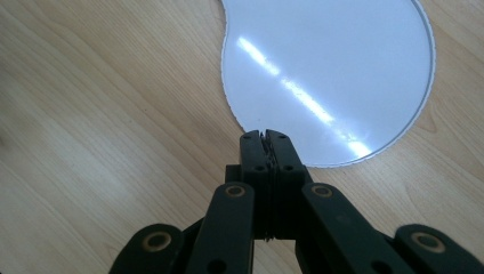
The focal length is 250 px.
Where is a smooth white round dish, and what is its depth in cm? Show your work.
Position in the image: (328, 61)
Edges: (224, 83), (430, 83)
Apparent size = 430 - 224 = 206 px
Physical size ≈ 16.6 cm
Depth = focal length * physical size / apparent size = 250 * 16.6 / 206 = 20.1 cm
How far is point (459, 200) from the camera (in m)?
0.211
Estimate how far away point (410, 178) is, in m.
0.213
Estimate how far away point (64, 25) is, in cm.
22.6
